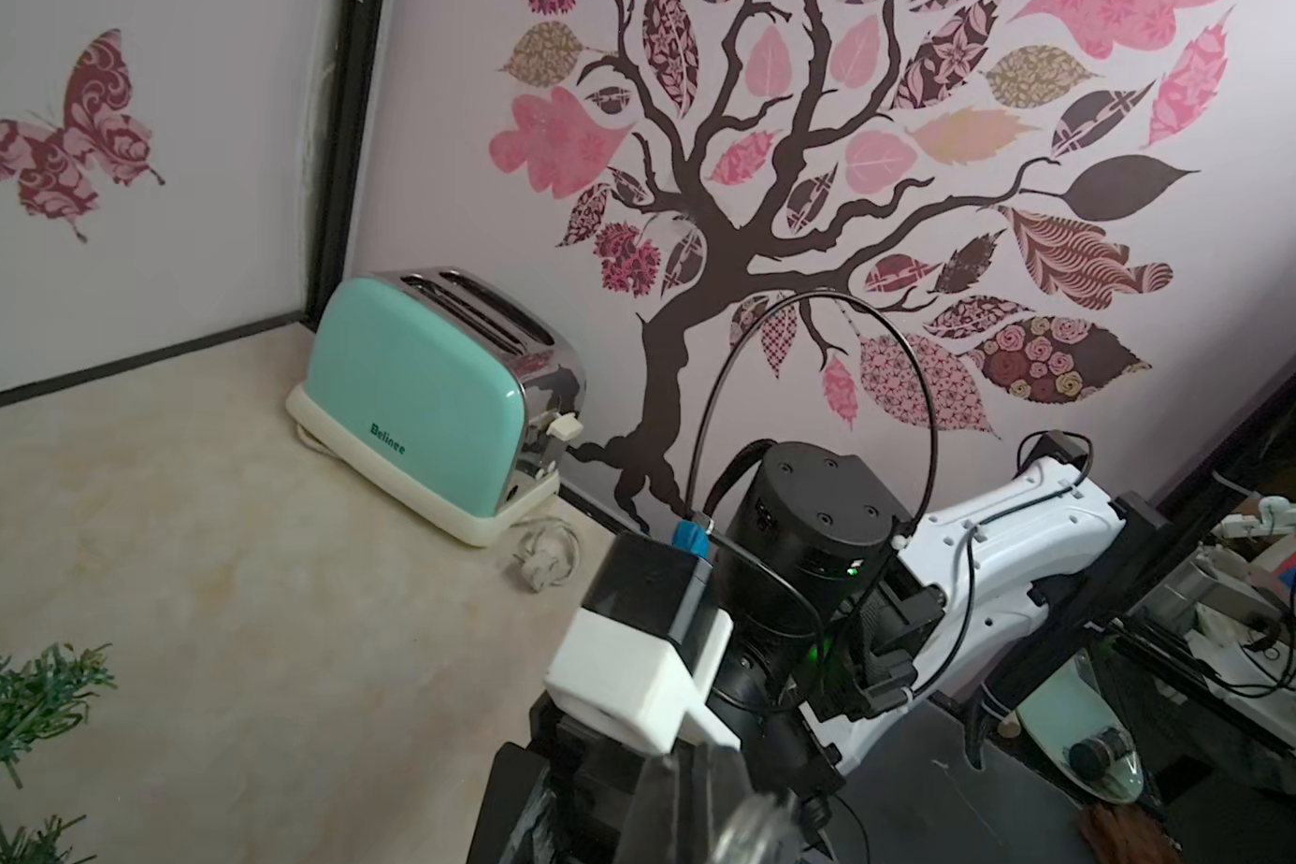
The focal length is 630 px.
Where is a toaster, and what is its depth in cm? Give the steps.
Location: (440, 393)
Edges: (385, 490), (505, 295)
Span in the image = sqrt((505 - 385)**2 + (490 - 295)**2) = 229 px
Actual span ~ 24.1 cm
Distance = focal length * actual span / span in the image = 630 * 24.1 / 229 = 66.3 cm
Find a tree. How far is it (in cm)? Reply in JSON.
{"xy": [827, 139], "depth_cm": 63.2}
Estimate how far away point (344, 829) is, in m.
0.443
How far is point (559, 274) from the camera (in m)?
0.789
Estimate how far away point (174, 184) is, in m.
0.685
